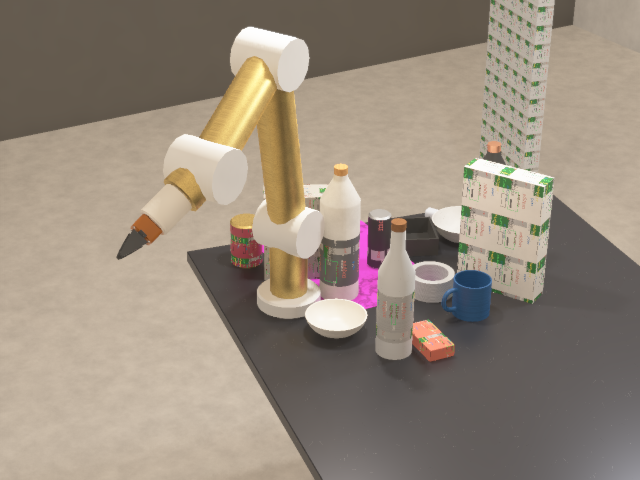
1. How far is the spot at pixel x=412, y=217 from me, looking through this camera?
~317 centimeters
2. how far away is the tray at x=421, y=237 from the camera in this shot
~317 centimeters
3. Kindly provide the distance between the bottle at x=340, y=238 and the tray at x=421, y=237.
~40 centimeters
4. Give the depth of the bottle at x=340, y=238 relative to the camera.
~282 centimeters
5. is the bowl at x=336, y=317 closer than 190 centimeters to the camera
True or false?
False
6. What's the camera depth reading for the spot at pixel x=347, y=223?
~281 centimeters
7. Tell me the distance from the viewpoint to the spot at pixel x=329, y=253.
~284 centimeters
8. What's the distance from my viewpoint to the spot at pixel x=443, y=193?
~548 centimeters
